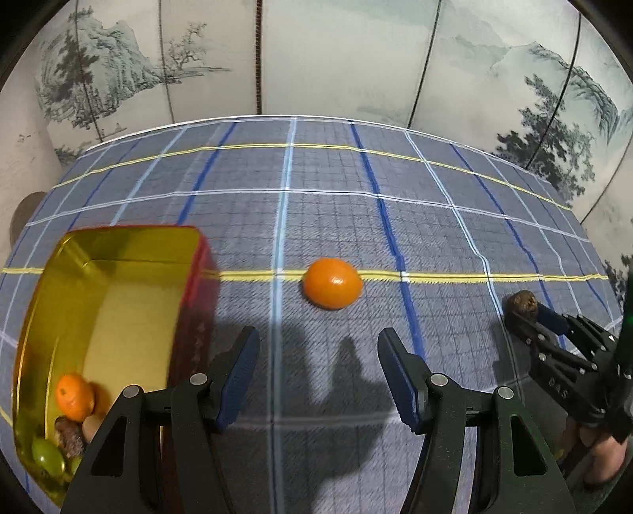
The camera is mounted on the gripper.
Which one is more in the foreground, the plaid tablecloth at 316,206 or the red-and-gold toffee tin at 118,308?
the red-and-gold toffee tin
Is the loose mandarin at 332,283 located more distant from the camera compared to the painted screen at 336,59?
no
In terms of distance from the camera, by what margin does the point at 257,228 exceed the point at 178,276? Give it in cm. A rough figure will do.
4 centimeters
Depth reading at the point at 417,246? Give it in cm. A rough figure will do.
22 centimeters
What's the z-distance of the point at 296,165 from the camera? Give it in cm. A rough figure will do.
28 centimeters
